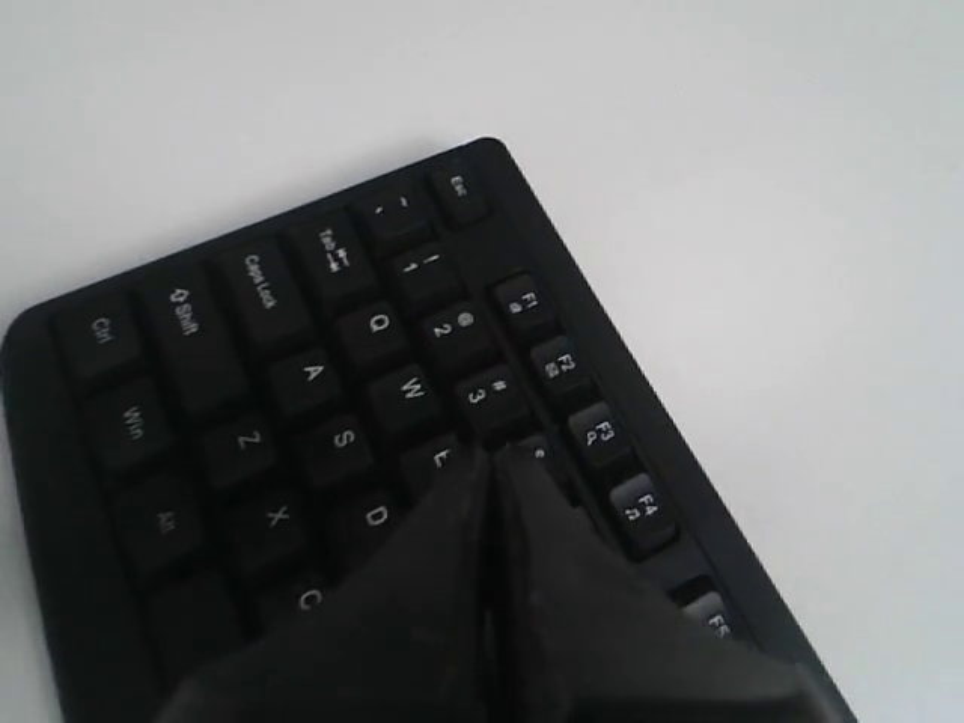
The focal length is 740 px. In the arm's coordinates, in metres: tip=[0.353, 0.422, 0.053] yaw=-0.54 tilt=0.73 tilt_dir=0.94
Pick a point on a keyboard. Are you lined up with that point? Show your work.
Keyboard: at (235, 410)
Spot straight below the gripper: (459, 567)
Gap right in the image ≈ -0.055 m
Gap up in the image ≈ 0.033 m
Image right, in the arm's axes = (cos(yaw), sin(yaw)) = (cos(-0.54), sin(-0.54)) = (0.858, -0.514)
Image up, in the arm's axes = (-sin(yaw), cos(yaw)) = (0.514, 0.858)
Move = gap right × image right + gap up × image up = -0.055 × (0.858, -0.514) + 0.033 × (0.514, 0.858) = (-0.030, 0.057) m
New position = tip + move = (0.353, 0.422) + (-0.030, 0.057) = (0.323, 0.479) m
Distance to move = √((-0.030)² + 0.057²) = 0.064 m
Lined up (within 0.02 m)? 0.064 ≥ 0.02, so no
